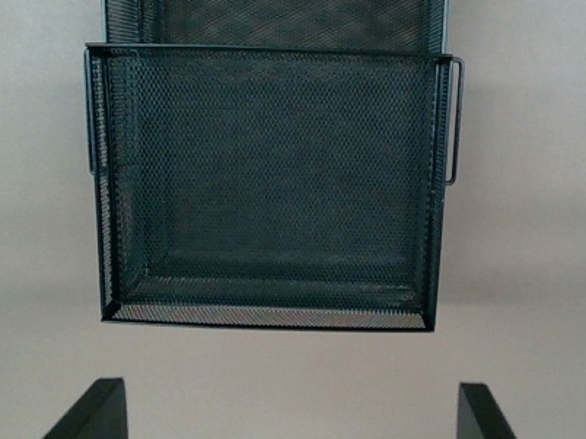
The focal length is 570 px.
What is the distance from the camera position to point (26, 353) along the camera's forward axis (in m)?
0.608

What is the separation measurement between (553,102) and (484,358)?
26.1cm

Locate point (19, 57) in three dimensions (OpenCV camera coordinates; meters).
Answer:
(-0.254, -0.151, 0.536)

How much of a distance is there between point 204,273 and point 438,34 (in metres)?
0.302

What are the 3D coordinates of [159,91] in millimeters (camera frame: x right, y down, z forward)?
(-120, -116, 514)

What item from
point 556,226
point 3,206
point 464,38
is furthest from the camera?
point 3,206

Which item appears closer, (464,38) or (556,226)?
(464,38)

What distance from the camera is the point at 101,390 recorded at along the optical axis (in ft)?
0.478

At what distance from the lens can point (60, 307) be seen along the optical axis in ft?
1.944

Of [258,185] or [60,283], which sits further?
[60,283]

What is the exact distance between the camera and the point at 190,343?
590 millimetres

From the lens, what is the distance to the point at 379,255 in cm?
53.9

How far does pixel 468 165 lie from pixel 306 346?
242mm

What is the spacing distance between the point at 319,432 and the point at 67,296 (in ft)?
0.964

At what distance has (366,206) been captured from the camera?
532 millimetres

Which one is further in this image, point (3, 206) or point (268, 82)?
point (3, 206)

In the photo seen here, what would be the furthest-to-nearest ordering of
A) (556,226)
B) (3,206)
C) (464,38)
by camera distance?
(3,206) → (556,226) → (464,38)

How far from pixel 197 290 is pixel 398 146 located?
22.3 centimetres

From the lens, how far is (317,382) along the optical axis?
1.929 ft

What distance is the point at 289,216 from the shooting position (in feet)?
1.776

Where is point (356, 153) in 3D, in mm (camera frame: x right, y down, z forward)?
(60, -62, 525)

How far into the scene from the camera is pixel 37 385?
61.6 cm

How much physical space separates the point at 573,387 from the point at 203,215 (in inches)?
16.26
